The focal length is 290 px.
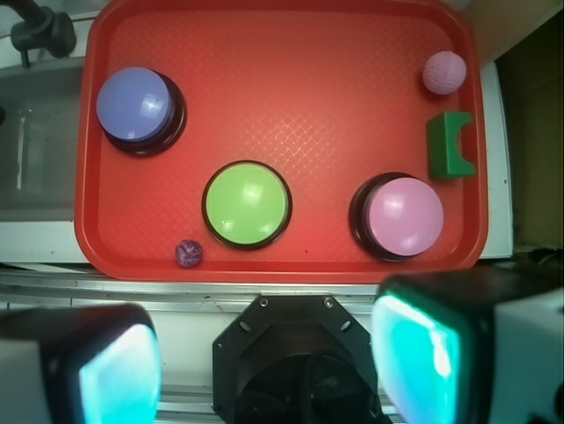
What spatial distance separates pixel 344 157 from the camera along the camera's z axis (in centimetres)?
30.9

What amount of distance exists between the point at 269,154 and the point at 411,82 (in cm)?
18.2

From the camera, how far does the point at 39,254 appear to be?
1.005 ft

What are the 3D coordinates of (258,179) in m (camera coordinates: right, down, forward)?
(-0.009, -0.033, 0.265)

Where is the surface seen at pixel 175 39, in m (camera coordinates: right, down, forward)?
(-0.101, -0.193, 0.307)

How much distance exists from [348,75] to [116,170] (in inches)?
10.57

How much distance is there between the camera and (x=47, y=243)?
0.307 meters

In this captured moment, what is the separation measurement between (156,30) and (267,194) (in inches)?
8.89

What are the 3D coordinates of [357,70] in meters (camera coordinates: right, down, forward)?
(0.099, -0.162, 0.316)

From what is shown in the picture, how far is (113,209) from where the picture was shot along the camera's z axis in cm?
29.4

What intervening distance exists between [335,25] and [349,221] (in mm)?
221

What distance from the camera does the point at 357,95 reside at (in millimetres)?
314

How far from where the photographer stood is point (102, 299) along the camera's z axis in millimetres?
298

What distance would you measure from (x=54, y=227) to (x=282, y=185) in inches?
10.10

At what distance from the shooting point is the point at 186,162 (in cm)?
29.5

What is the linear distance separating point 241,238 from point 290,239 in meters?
0.060

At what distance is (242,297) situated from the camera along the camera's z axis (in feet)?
0.973

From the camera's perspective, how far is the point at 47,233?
30.8cm
